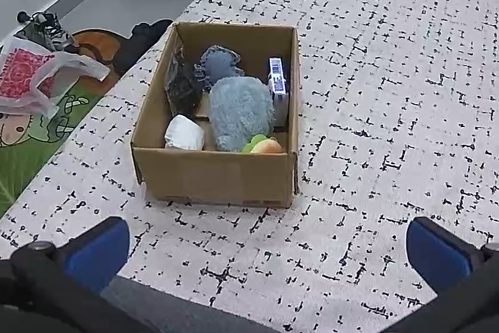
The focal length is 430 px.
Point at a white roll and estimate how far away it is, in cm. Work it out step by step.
Position in the image: (185, 134)
Edges: (166, 130), (204, 135)
Apparent size = √((204 − 166)² + (135 − 130)²) = 38 px
Physical size ≈ 4.3 cm
Depth = focal length × physical size ÷ apparent size = 430 × 4.3 ÷ 38 = 48.7 cm
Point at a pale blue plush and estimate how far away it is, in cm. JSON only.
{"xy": [241, 113], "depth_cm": 44.2}
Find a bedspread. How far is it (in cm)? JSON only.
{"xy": [416, 92], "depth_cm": 54.7}
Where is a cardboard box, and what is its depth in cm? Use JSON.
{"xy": [216, 178], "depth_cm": 39.9}
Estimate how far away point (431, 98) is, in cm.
53.9
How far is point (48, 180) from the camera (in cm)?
43.9
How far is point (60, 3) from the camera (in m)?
1.443
